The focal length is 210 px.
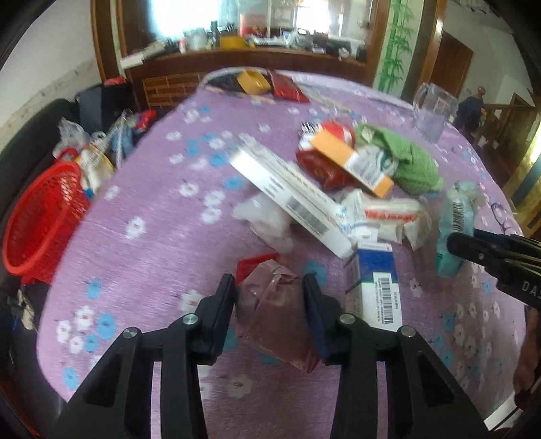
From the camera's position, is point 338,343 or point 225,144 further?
point 225,144

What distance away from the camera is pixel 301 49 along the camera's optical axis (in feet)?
1.939

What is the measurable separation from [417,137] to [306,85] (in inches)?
13.59

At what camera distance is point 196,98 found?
395 millimetres

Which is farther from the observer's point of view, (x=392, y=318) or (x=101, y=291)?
(x=101, y=291)

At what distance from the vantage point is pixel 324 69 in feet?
2.045

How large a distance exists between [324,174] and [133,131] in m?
0.944

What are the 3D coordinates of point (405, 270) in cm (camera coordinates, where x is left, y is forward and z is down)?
(-14.3, 18.0, 4.8)

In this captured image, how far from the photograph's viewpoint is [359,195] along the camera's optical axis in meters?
0.168

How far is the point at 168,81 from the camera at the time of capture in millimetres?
750

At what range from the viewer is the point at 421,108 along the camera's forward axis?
37.5cm

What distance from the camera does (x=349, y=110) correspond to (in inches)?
15.98

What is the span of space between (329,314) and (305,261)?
10.4 cm

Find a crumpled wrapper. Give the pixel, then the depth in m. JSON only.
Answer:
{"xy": [274, 314], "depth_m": 0.093}

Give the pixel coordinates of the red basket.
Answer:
[44,216]

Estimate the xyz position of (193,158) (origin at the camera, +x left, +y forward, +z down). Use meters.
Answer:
(0.104, 0.264, -0.093)

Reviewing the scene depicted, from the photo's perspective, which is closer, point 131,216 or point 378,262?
point 378,262

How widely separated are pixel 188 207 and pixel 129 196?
9.1 cm

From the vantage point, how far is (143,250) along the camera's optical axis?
17.9 cm
